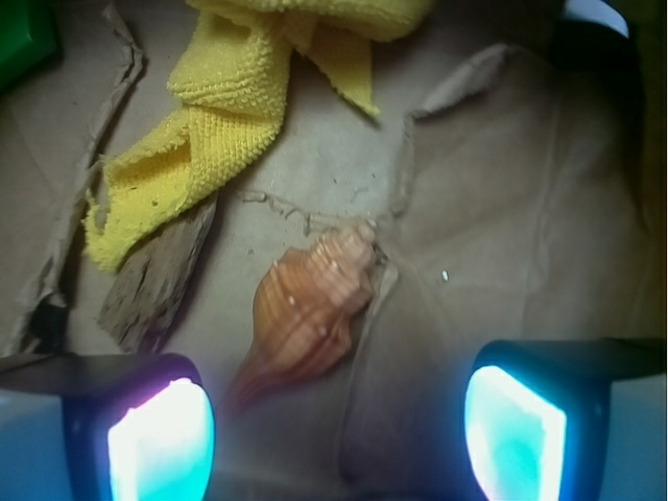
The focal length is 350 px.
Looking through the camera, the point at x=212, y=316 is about 116mm away.
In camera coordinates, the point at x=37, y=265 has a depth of 115mm.
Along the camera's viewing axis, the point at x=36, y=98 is 116mm out.
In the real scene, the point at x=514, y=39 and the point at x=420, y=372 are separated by 112mm, point to point.
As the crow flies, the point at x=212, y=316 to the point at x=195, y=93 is 70mm.
